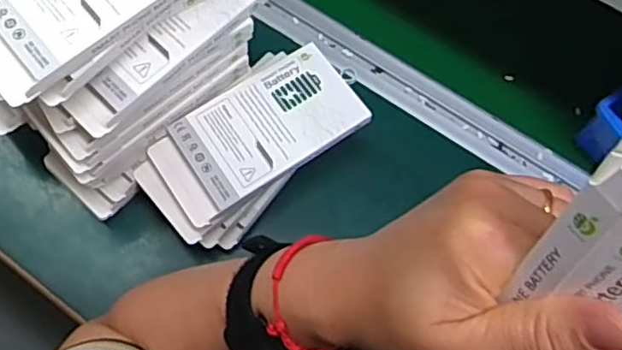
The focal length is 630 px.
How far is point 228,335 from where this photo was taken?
321 mm

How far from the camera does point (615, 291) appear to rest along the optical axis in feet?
0.65

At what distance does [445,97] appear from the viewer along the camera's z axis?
56.6 cm

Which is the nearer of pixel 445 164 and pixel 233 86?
pixel 233 86

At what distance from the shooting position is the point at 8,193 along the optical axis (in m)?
0.68

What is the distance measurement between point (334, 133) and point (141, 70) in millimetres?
149

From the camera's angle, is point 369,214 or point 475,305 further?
point 369,214

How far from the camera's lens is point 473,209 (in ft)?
0.74

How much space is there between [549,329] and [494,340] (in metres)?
0.02

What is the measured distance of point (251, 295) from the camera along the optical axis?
0.30 m

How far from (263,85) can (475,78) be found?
21.9cm

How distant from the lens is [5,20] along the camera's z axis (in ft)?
1.16

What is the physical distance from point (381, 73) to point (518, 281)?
0.37 meters

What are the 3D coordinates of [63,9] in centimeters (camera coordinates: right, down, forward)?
(-14.7, -9.8, 36.0)

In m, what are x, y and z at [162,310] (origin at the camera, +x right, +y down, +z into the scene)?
(-0.085, 0.076, 0.359)

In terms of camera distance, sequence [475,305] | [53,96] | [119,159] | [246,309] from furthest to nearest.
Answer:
[119,159], [53,96], [246,309], [475,305]

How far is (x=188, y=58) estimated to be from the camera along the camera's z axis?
40.7 cm

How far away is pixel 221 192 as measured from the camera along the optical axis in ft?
1.46

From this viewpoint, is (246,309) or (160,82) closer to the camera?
(246,309)

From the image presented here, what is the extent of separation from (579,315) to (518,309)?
0.068 feet

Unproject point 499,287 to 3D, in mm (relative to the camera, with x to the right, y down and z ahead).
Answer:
(63, 38, 224)

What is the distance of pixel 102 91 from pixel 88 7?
0.179ft

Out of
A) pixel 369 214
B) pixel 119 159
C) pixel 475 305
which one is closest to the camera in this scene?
pixel 475 305
